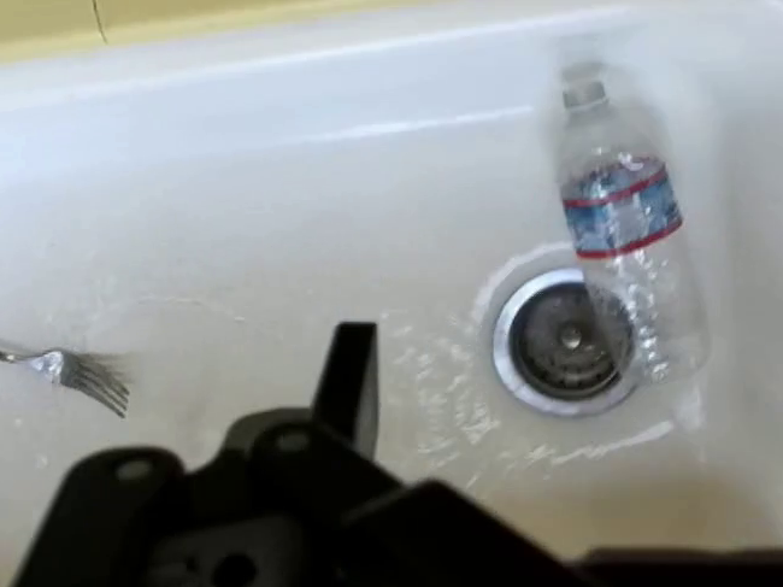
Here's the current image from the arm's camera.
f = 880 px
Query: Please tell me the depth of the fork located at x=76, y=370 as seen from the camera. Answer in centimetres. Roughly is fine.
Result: Approx. 63 cm.
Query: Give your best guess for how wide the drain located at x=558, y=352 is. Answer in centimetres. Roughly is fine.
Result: Approx. 9 cm.
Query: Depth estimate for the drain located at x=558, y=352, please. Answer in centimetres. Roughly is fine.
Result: Approx. 61 cm.
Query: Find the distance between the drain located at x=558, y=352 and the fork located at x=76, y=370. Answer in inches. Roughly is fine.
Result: Approx. 13 in.
